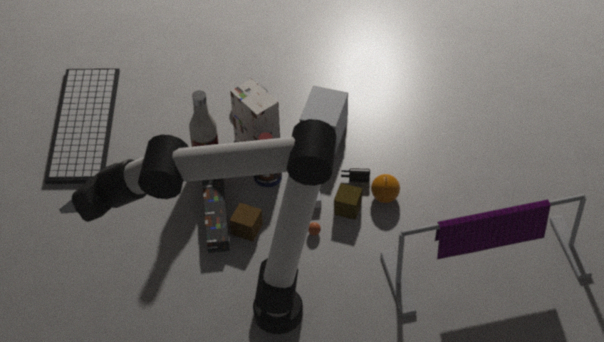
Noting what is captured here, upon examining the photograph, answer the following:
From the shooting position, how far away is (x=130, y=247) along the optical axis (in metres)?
2.421

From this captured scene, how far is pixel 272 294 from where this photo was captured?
2.178 meters

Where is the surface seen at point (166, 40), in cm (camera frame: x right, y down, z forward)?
(-34.0, -32.6, 283.9)

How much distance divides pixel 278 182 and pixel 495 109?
0.555m

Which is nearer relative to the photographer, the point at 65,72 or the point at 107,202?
the point at 107,202

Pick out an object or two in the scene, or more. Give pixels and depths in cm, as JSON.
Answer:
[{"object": "plug", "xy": [357, 174], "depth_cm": 250.5}, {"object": "box", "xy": [253, 112], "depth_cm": 245.4}]

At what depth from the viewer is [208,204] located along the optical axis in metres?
2.448

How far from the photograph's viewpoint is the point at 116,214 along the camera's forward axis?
248.0 centimetres

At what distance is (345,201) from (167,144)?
23.23 inches

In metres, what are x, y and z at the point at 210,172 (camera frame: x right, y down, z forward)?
(-0.156, 0.003, 1.927)

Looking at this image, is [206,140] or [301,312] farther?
[206,140]

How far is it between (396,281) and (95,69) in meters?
0.944

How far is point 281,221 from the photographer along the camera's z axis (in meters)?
2.038

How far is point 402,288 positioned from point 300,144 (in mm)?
567

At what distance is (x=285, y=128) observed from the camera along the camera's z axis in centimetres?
263.8

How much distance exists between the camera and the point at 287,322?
2.250 m

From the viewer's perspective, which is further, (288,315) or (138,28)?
(138,28)

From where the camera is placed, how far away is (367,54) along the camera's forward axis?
279.5 centimetres
